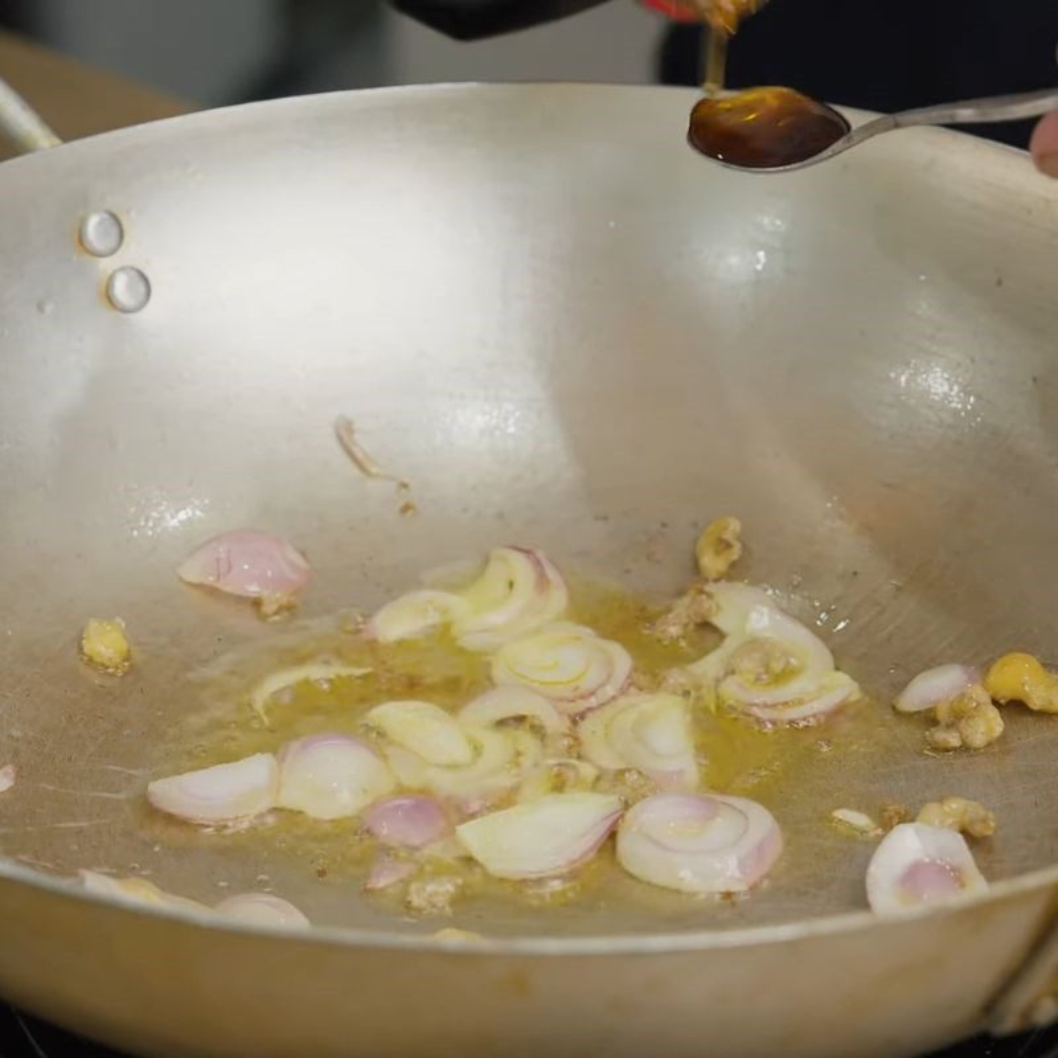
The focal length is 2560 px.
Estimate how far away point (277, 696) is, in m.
0.505
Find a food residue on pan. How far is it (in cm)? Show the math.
Location: (372, 464)
Edges: (335, 419), (417, 513)
Apparent span = √((417 - 335)² + (513 - 419)²) = 125 px
Actual span ≈ 2.7 cm
Distance = focal length × actual span / apparent span = 2560 × 2.7 / 125 = 55.3 cm
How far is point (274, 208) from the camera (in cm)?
55.8
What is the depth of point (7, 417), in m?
0.527
